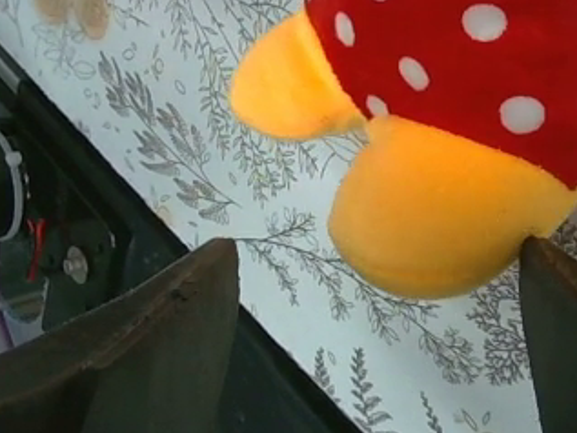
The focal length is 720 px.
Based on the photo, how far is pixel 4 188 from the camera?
1.292 ft

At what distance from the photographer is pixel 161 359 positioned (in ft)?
0.346

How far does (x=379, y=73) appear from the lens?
151mm

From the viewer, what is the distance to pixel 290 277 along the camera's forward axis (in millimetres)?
275

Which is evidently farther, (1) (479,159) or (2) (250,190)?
(2) (250,190)

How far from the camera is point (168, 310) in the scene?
0.108 meters

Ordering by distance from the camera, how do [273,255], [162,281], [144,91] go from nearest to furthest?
[162,281] < [273,255] < [144,91]

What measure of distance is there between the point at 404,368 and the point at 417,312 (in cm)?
2.2

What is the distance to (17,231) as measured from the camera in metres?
0.417

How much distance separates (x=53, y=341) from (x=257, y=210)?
185 millimetres

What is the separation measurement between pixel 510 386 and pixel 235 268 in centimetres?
10.4

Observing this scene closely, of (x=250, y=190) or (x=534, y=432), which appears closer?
(x=534, y=432)

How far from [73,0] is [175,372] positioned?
0.931 ft

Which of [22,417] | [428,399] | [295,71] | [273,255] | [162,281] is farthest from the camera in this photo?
[273,255]

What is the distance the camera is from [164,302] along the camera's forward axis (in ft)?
0.362

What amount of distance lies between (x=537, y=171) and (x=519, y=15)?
0.098 ft

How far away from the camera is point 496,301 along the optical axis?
0.688 ft

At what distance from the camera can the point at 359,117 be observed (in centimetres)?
17.1

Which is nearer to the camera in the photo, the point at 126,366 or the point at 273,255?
the point at 126,366

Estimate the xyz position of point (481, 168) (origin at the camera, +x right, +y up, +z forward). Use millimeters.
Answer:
(37, 9, 133)

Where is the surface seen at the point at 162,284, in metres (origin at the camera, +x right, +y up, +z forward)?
(-0.020, -0.011, 0.119)

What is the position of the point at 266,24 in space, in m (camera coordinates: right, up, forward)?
(-0.008, 0.070, 0.258)

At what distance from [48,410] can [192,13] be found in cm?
23.7
